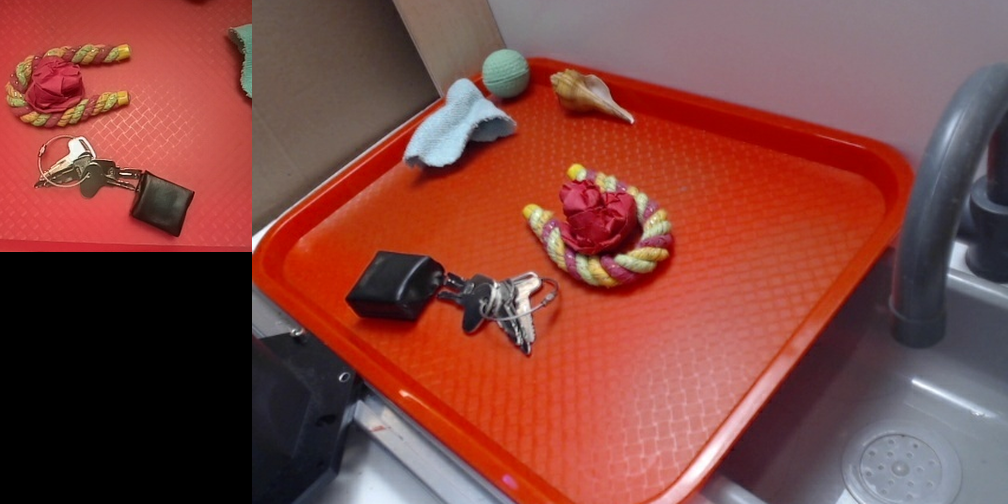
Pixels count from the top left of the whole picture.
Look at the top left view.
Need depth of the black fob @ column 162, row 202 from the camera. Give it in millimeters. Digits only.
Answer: 268
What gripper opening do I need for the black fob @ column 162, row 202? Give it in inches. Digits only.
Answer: 1.8
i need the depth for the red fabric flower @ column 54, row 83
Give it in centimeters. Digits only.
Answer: 27.8
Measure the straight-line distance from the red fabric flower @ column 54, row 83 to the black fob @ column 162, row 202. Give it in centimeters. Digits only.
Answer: 14.3
